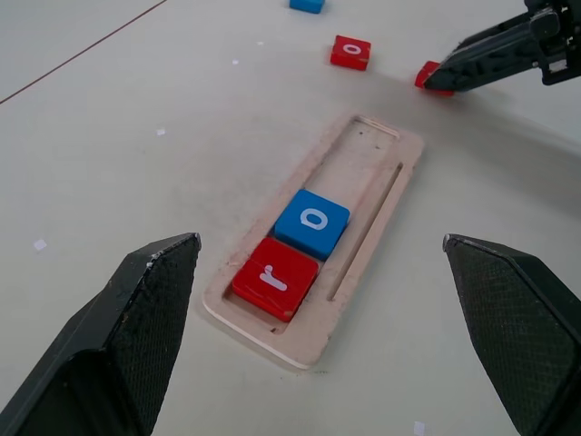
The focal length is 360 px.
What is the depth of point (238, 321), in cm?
15.4
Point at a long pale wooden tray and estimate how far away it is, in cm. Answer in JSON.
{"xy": [361, 163], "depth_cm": 22.1}
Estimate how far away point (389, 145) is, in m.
0.232
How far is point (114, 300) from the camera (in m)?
0.065
